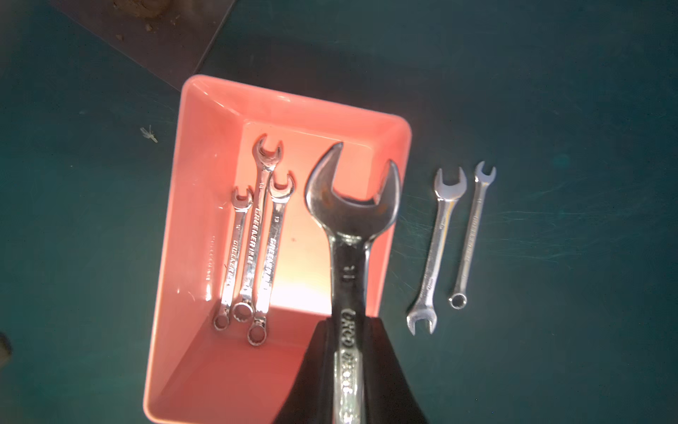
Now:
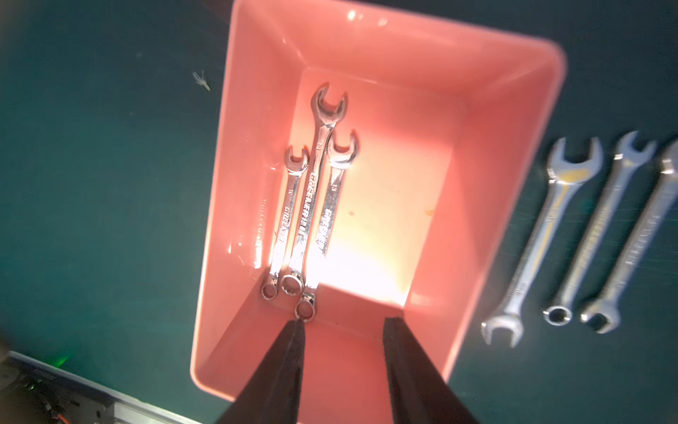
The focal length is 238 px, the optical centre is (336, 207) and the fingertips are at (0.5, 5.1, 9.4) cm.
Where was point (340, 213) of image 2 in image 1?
[284, 241]
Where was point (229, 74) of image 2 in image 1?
[181, 141]
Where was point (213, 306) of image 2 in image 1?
[165, 344]
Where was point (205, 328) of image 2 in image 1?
[158, 366]
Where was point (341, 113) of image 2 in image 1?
[278, 157]
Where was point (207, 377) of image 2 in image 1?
[162, 411]
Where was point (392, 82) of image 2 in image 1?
[317, 132]
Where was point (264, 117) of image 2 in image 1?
[211, 165]
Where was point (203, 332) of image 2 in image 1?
[156, 370]
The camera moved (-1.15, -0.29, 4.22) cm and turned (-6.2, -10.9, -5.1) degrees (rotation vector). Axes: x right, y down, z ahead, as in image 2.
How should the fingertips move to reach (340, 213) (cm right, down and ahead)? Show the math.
Same point in image 1: (284, 241)
Lens distortion: small
Corrected for the turn = (284, 241) rotated by (6.2, 10.9, 5.1) degrees = (329, 212)
Parallax in x = 329 - 340 = -11 px
Pixels from centre = 329 - 336 = -7 px
Depth = (focal length * move right - pixels from centre * move ahead) / parallax = (238 * (-1.15) - (-7) * 4.22) / (-11) = (-273.7 - (-29.54)) / (-11) = -244.16 / (-11) = 22.2 cm
Right of the camera = (x - centre x) * depth / focal length = (340 - 336) * 22.2 / 238 = 0.4 cm
Down from the camera = (y - centre y) * depth / focal length = (213 - 207) * 22.2 / 238 = 0.6 cm
From the fingertips = (right, down, depth) - fingertips = (0.4, 0.6, 22.2) - (0.5, 5.1, 9.4) = (-0.1, -4.5, 12.8) cm
Would closing now pinch that exact spot? no
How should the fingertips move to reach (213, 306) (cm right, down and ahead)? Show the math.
Same point in image 1: (165, 344)
Lens distortion: small, but non-square pixels can throw off triangulation
Depth by eye ~ 16.4 cm
Right of the camera ~ -8.5 cm
Down from the camera ~ 6.3 cm
From the fingertips = (right, down, depth) - fingertips = (-8.5, 6.3, 16.4) - (0.5, 5.1, 9.4) = (-9.0, 1.2, 7.0) cm
Would closing now pinch that exact spot? no
